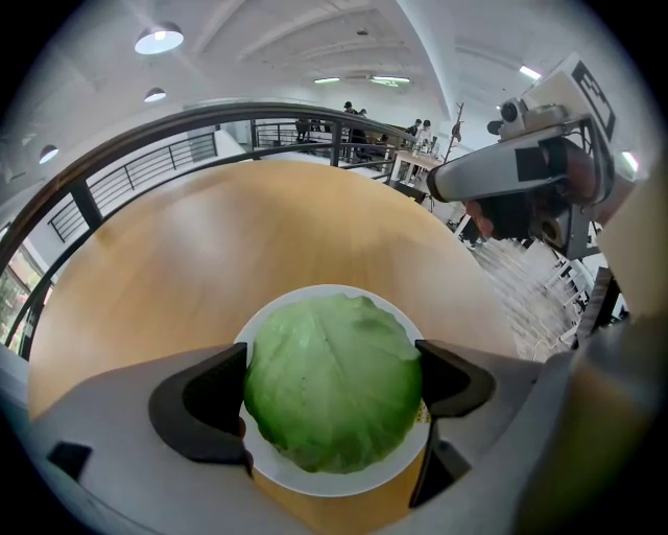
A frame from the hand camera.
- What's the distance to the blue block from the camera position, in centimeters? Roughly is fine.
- No blue block in this image.
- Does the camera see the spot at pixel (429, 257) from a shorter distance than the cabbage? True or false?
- False.
